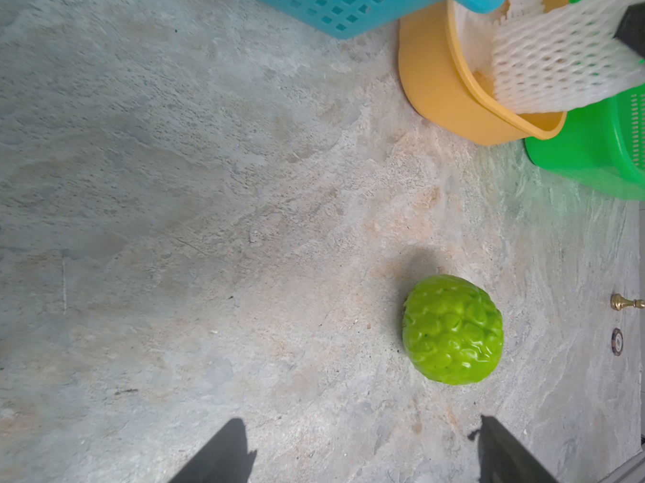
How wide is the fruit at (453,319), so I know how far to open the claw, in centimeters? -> 6.6
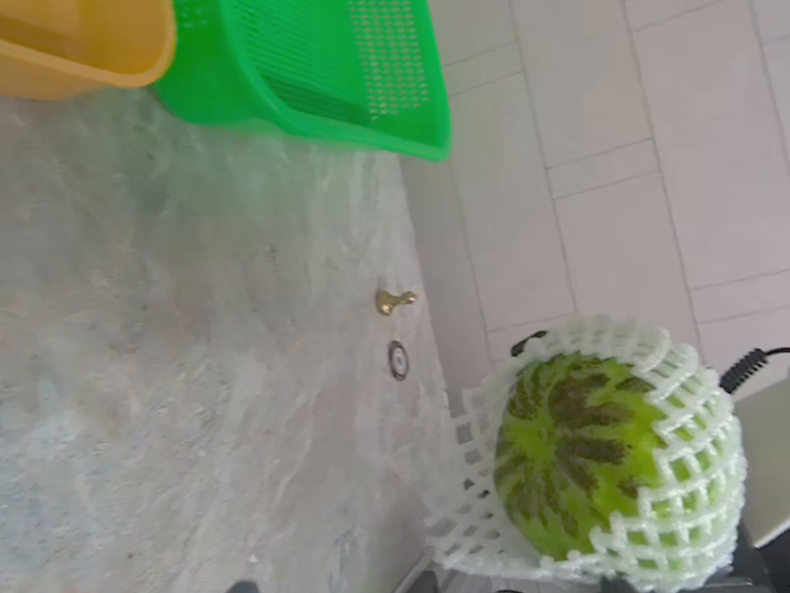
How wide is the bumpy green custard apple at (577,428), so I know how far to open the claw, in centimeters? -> 5.0
